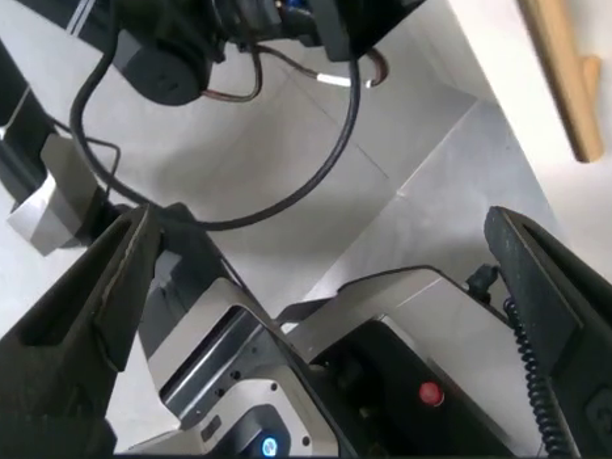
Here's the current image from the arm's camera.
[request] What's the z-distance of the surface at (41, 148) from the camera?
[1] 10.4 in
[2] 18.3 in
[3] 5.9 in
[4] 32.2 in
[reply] [2]
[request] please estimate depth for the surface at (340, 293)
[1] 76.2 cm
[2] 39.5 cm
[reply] [1]
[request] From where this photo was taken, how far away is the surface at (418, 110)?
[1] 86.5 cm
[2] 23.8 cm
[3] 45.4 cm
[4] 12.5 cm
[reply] [1]
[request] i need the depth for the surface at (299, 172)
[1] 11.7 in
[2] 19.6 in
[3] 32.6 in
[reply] [3]
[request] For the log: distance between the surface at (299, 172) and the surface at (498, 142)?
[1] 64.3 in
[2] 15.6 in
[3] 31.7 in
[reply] [2]
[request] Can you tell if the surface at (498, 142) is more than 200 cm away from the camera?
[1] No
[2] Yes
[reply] [1]
